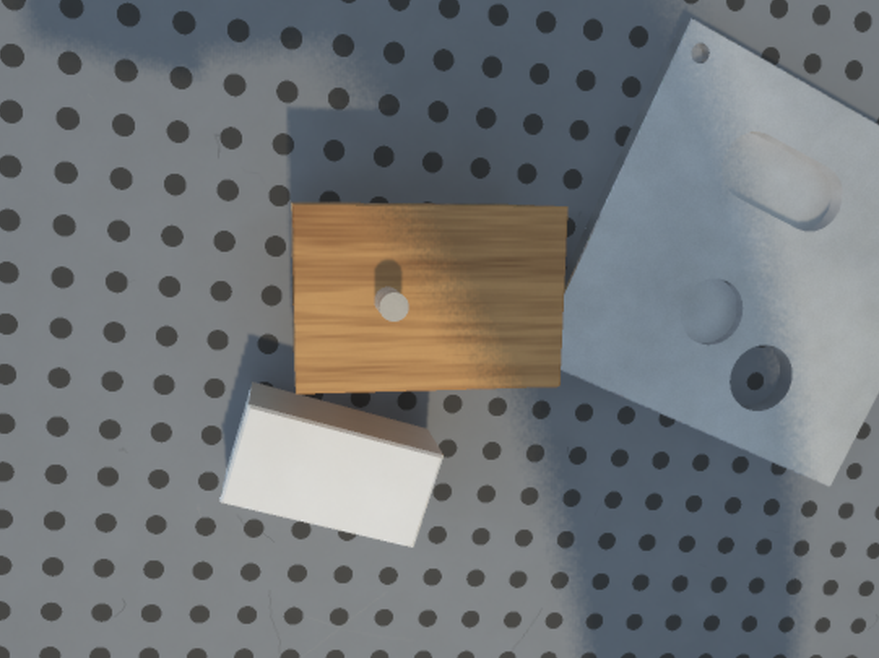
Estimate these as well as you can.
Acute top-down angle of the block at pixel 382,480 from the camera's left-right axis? ~18°.
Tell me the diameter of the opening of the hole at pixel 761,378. ~3 cm.
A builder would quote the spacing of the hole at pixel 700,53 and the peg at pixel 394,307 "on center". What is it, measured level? ~15 cm.
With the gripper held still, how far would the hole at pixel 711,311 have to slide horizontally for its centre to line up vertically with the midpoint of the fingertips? ~14 cm.
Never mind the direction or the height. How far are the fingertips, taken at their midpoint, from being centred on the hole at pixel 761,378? ~16 cm.
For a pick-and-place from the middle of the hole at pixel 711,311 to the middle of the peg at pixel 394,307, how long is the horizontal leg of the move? ~14 cm.
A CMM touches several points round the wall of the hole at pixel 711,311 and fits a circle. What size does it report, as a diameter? ~3 cm.
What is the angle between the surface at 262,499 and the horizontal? ~0°.
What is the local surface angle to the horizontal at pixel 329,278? ~0°.
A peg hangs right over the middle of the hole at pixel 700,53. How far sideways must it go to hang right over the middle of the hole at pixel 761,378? ~13 cm.
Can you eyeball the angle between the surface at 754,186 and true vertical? ~90°.
